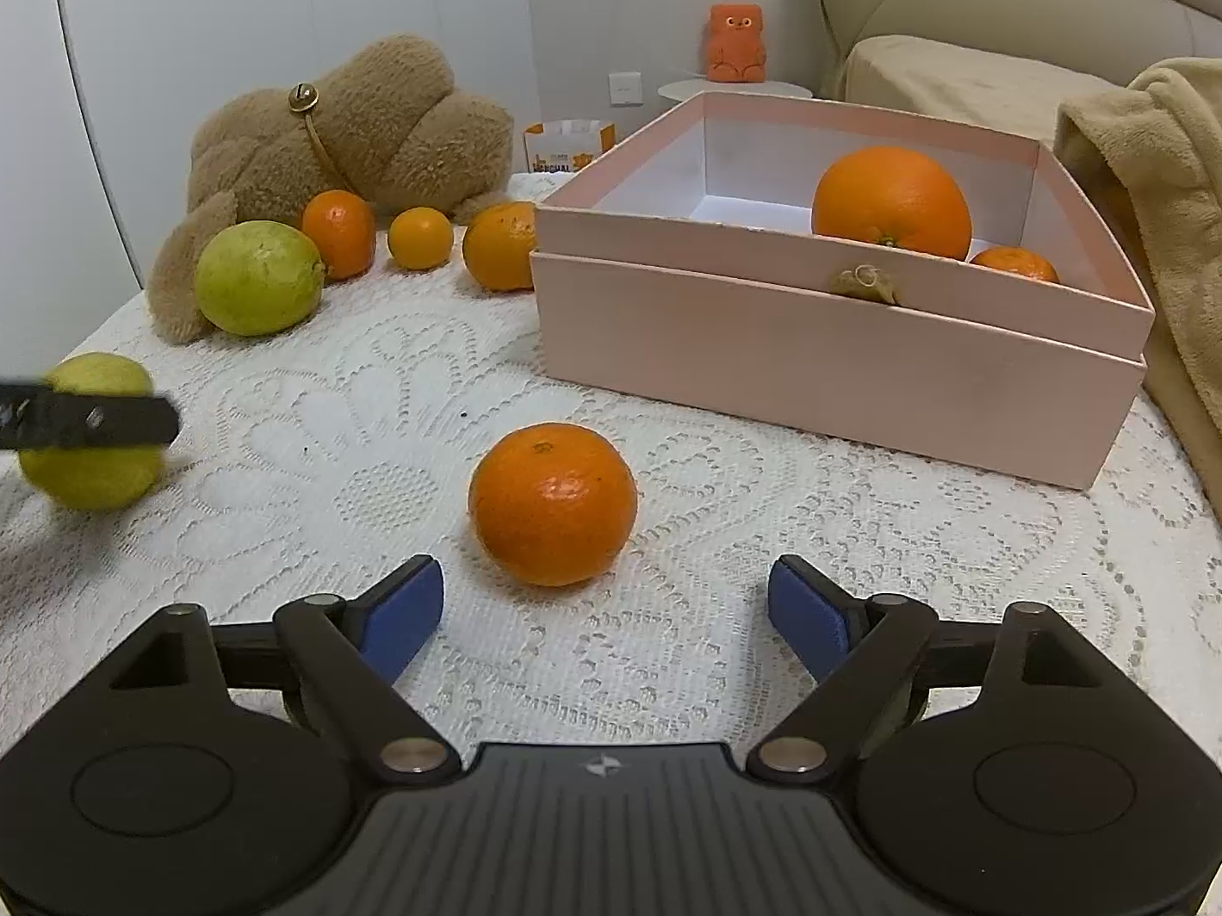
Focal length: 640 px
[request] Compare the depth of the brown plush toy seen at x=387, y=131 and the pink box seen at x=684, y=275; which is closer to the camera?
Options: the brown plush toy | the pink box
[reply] the pink box
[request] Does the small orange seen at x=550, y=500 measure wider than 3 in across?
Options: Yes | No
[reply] No
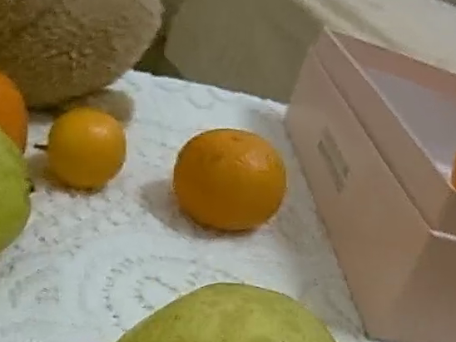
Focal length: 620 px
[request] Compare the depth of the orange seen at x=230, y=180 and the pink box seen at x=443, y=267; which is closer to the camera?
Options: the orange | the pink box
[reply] the pink box
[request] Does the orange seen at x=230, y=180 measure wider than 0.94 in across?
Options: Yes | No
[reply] Yes
